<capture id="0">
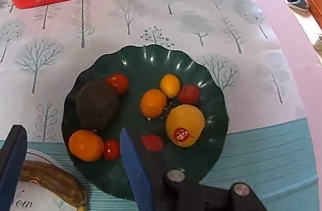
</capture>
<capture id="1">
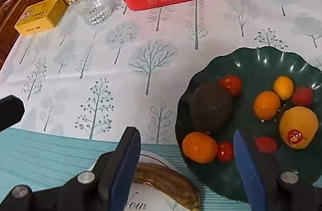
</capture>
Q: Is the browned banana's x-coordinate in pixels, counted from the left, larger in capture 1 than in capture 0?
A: yes
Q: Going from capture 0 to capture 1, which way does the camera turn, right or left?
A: left
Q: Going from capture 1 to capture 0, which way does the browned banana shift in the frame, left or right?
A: left
